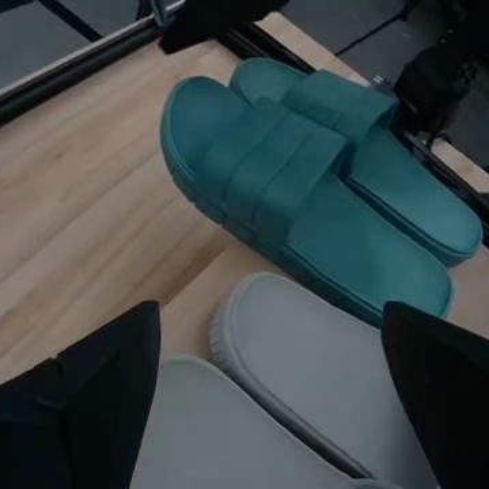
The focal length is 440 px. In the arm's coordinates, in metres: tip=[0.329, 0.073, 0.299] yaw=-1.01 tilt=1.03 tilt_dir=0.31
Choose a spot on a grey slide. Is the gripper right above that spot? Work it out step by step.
Grey slide: pixel (298, 351)
Where the gripper would land: below the picture
Offset right in the picture ≈ 0.087 m
Offset up in the picture ≈ 0.060 m
Picture right, in the arm's axes = (cos(yaw), sin(yaw)) = (cos(-1.01), sin(-1.01)) = (0.532, -0.847)
Picture up, in the arm's axes = (-sin(yaw), cos(yaw)) = (0.847, 0.532)
Move = offset right × picture right + offset up × picture up = 0.087 × (0.532, -0.847) + 0.060 × (0.847, 0.532) = (0.097, -0.042) m
Target = tip + move = (0.329, 0.073) + (0.097, -0.042) = (0.426, 0.031) m
Distance to move = √(0.097² + (-0.042)²) = 0.106 m
Lined up (within 0.02 m)? 0.106 ≥ 0.02, so no
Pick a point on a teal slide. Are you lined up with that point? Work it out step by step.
Teal slide: pixel (254, 158)
Where the gripper would land: below the picture
Offset right in the picture ≈ 0.042 m
Offset up in the picture ≈ 0.171 m
Picture right, in the arm's axes = (cos(yaw), sin(yaw)) = (cos(-1.01), sin(-1.01)) = (0.532, -0.847)
Picture up, in the arm's axes = (-sin(yaw), cos(yaw)) = (0.847, 0.532)
Move = offset right × picture right + offset up × picture up = 0.042 × (0.532, -0.847) + 0.171 × (0.847, 0.532) = (0.167, 0.055) m
Target = tip + move = (0.329, 0.073) + (0.167, 0.055) = (0.496, 0.128) m
Distance to move = √(0.167² + 0.055²) = 0.176 m
Lined up (within 0.02 m)? 0.176 ≥ 0.02, so no
